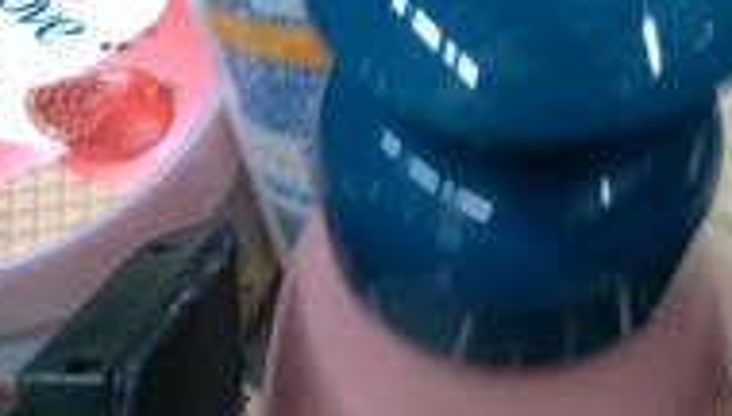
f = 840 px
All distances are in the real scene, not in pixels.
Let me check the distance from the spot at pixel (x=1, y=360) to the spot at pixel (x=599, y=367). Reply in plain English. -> About 12.5 cm.
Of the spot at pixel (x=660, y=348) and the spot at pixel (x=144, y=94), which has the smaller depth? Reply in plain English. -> The spot at pixel (x=660, y=348) is closest.
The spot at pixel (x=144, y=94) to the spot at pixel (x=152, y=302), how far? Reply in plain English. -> They're about 8.8 cm apart.
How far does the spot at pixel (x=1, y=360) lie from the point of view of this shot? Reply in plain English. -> About 16.6 cm from the camera.
